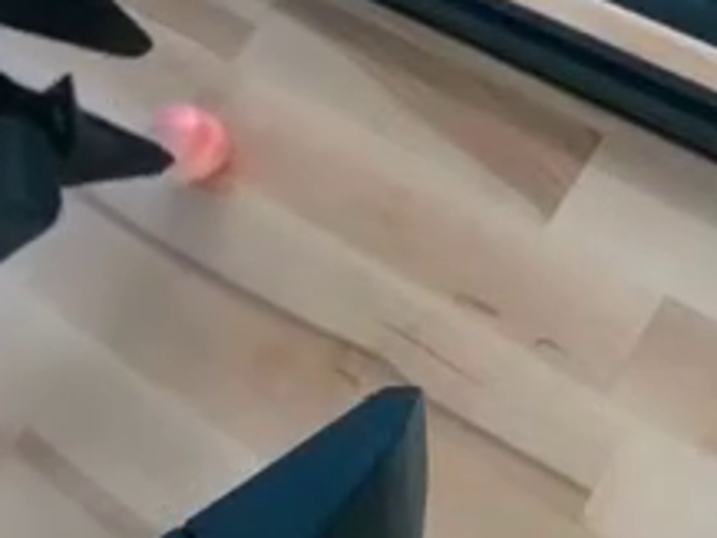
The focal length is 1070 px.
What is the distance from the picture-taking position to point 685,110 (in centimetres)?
38.5

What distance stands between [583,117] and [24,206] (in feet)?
0.67

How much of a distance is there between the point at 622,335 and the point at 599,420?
0.107 ft

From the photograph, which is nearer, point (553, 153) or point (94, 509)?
point (553, 153)

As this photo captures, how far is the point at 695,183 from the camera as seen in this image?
15.40 inches

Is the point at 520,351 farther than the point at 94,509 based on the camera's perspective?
No

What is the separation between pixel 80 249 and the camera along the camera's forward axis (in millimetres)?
504

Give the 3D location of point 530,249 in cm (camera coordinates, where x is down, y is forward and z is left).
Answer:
(-0.8, 41.2, -6.7)

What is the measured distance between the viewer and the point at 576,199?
41.0 centimetres

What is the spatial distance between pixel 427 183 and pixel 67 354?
0.561 feet

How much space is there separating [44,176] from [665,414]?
219 mm

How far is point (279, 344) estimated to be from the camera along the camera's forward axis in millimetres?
446

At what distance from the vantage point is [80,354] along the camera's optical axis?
486 mm

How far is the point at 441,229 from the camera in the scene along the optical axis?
0.43 m

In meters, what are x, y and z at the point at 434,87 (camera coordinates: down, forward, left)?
(-0.076, 0.453, -0.033)

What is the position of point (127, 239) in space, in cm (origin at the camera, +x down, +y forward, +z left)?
(-1.3, 49.5, 9.6)

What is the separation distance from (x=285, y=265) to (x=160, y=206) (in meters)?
0.07

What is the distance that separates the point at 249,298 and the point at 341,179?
2.42 inches

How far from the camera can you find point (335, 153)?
0.46 metres

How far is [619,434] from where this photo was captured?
37.6cm
